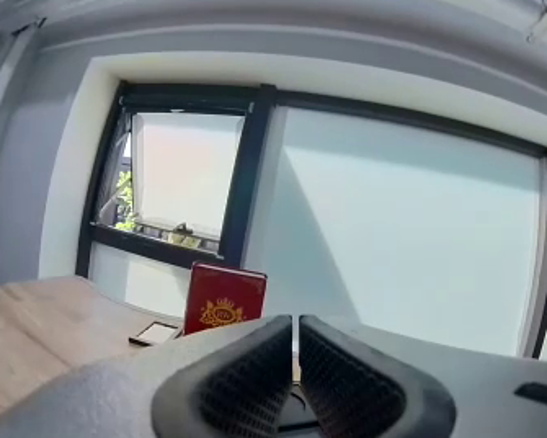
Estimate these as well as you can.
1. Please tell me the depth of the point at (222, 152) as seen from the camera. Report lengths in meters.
Roughly 1.325 meters.
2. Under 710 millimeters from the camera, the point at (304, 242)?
No.
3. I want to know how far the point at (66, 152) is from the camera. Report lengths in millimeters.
Roughly 1036 millimeters.
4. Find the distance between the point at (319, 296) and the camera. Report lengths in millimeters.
Roughly 1131 millimeters.
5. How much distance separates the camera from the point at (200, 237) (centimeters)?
Roughly 138.1 centimeters.
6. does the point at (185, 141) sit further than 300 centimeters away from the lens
No.
